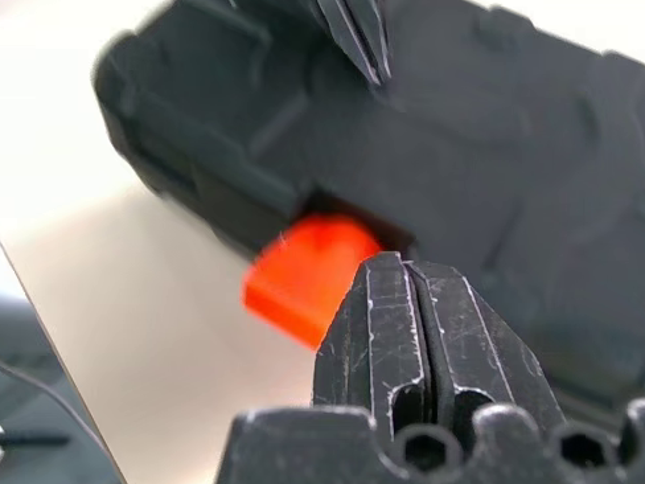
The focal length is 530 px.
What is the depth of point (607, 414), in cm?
13.9
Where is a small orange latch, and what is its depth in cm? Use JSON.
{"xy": [299, 281], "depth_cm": 14.0}
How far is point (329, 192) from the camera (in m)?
0.15
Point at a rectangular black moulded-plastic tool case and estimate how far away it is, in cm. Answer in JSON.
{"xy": [604, 200], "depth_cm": 15.7}
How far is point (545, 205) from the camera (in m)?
0.15
